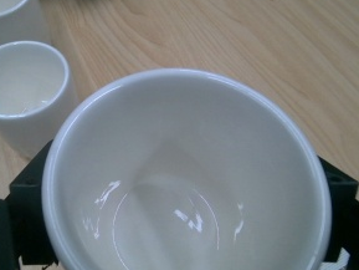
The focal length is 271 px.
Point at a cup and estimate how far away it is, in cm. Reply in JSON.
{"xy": [192, 136], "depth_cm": 9.3}
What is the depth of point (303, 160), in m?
0.071
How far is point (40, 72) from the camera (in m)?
0.193
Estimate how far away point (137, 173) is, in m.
0.097
